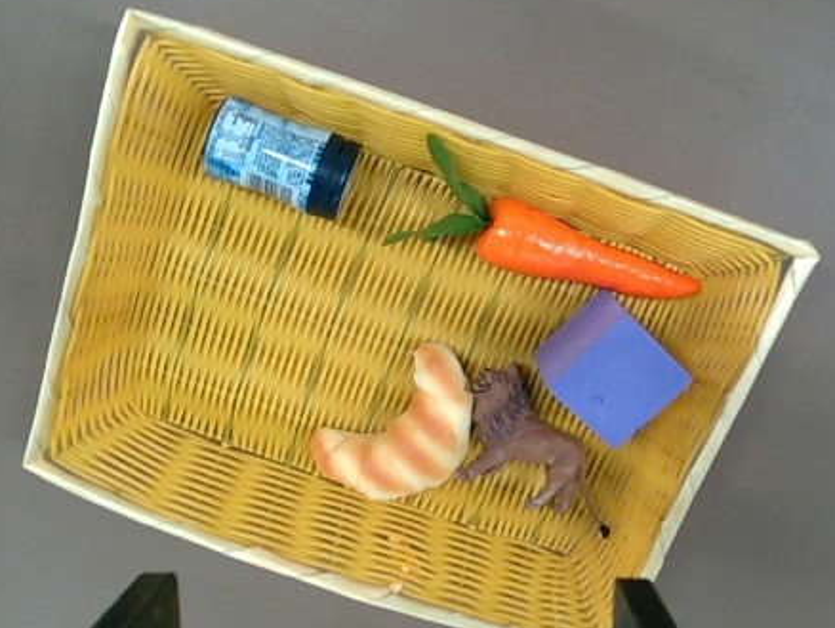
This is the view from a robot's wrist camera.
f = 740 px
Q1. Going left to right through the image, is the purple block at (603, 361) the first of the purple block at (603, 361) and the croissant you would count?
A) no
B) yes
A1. A)

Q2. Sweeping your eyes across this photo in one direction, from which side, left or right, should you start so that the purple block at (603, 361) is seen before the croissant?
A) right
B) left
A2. A)

